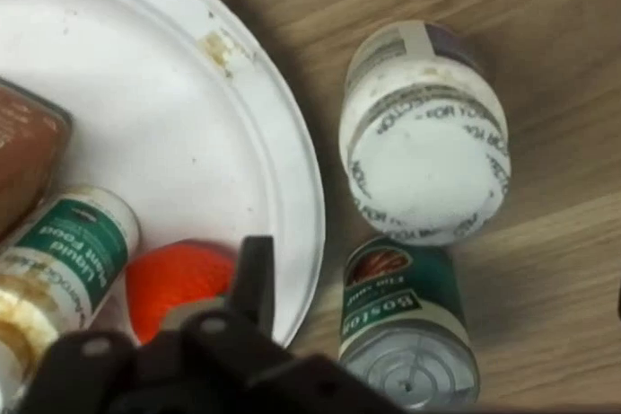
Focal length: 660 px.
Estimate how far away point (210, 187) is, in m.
0.258
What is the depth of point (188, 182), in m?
0.258
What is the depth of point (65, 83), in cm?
24.4
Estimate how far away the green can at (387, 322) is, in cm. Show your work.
Physical span ≈ 4.1 cm
Opposite edges: (341, 322), (465, 322)
Apparent span = 465 − 341 = 124 px
Distance from the camera = focal length × physical span / apparent span = 660 × 4.1 / 124 = 21.8 cm
